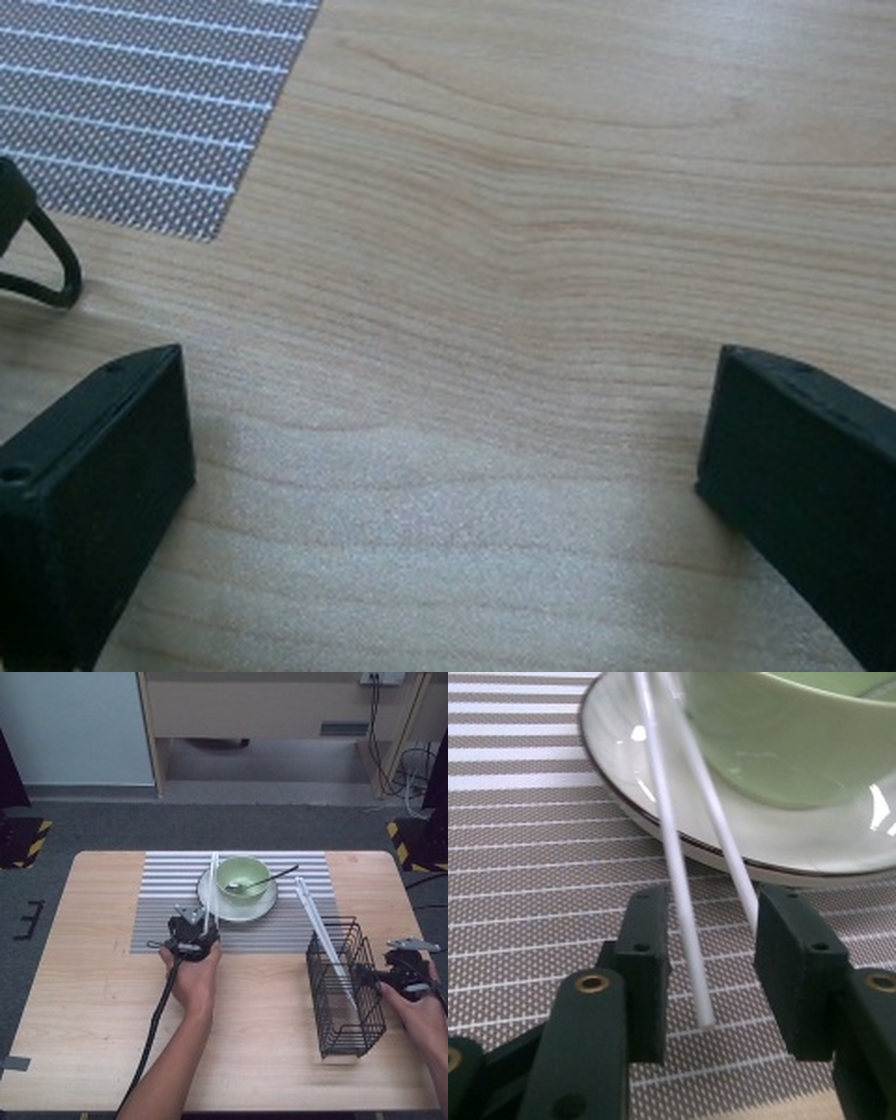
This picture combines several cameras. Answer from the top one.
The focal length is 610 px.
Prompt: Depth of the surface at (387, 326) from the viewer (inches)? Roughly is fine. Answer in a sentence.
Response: The surface at (387, 326) appears at a camera distance of 4 inches.

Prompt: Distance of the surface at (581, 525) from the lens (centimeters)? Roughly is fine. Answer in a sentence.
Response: Along the camera's viewing axis, the surface at (581, 525) is 10 centimeters out.

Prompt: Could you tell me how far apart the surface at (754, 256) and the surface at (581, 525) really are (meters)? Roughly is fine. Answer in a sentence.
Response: Measured point to point, the surface at (754, 256) and the surface at (581, 525) are 0.07 meters apart.

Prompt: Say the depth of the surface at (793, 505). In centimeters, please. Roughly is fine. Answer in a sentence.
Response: Relative to the camera, the surface at (793, 505) sits at a depth of 7 centimeters.

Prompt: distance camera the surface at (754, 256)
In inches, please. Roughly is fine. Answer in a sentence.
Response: Measured from the camera, the surface at (754, 256) is 5 inches away.

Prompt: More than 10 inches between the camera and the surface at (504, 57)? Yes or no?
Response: no

